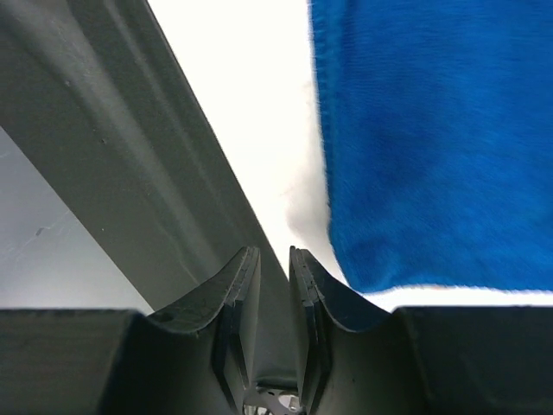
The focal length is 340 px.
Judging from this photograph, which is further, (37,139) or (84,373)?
(37,139)

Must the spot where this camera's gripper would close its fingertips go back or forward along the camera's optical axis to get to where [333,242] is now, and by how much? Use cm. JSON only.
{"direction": "forward", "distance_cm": 2.4}

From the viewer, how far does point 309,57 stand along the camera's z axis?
0.410ft

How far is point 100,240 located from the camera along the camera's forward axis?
0.243 metres

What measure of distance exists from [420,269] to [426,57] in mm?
99

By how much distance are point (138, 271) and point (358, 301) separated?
0.208 m

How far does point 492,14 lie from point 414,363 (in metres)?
0.113

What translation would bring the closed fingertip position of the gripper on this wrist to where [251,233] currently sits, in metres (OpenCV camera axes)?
(-0.010, -0.003, 0.041)

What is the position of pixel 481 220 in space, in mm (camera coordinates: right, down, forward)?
(87, 6, 141)

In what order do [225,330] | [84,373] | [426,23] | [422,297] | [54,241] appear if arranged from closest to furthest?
[84,373] < [225,330] < [426,23] < [422,297] < [54,241]

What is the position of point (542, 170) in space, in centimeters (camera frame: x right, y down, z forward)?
(9.7, -1.3, 12.2)

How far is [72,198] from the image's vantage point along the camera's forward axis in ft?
0.732

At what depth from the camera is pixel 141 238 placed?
225mm

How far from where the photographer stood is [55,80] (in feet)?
0.550

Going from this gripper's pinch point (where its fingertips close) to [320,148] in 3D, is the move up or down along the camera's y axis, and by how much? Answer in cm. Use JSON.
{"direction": "up", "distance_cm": 4.4}

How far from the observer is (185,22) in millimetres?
131

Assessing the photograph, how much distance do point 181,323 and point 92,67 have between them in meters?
0.142

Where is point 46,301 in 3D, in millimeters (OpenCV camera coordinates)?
(-228, 95, 335)

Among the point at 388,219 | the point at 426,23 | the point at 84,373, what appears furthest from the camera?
the point at 388,219

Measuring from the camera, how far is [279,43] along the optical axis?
12.5 centimetres

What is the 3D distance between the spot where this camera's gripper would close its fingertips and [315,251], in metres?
0.043

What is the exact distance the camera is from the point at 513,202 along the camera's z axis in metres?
0.132

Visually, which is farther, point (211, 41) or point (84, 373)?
point (211, 41)

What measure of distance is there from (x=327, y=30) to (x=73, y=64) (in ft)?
0.397

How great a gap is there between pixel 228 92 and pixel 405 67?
0.230 feet

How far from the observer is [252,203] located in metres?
0.177

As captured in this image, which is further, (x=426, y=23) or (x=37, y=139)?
(x=37, y=139)
